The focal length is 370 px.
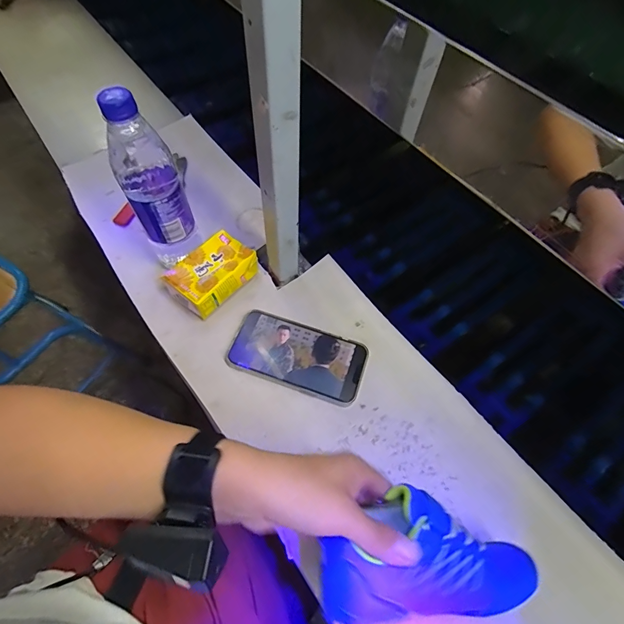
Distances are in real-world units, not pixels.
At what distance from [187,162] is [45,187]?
1.351 metres

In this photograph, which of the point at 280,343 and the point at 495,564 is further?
the point at 280,343

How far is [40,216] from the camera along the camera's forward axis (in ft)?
4.942

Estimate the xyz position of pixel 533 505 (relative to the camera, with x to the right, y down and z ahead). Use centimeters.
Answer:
(23.0, 20.1, 38.9)

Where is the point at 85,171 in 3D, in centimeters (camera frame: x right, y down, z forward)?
(-37.6, -23.3, 62.3)

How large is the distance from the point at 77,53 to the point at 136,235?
0.725 m

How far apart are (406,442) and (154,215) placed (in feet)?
1.248

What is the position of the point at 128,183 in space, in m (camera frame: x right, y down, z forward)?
(-0.208, -0.146, 0.427)

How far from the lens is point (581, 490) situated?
468mm

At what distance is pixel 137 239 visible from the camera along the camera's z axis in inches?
21.70

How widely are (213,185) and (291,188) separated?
0.264 meters

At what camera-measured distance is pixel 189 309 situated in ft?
1.595

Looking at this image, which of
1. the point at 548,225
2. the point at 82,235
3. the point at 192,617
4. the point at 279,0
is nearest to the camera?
the point at 279,0

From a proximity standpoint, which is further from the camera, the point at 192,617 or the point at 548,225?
the point at 548,225

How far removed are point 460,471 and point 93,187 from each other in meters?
0.663

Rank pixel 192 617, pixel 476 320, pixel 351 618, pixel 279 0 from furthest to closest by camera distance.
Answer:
1. pixel 476 320
2. pixel 192 617
3. pixel 351 618
4. pixel 279 0

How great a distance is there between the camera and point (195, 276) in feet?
1.544

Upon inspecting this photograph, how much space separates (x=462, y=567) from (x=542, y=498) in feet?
0.532

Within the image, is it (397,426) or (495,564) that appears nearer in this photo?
(495,564)

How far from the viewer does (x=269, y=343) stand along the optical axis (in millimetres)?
462

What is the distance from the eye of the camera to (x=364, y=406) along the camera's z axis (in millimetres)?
437

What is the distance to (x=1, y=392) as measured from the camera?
291 mm

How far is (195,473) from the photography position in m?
0.270
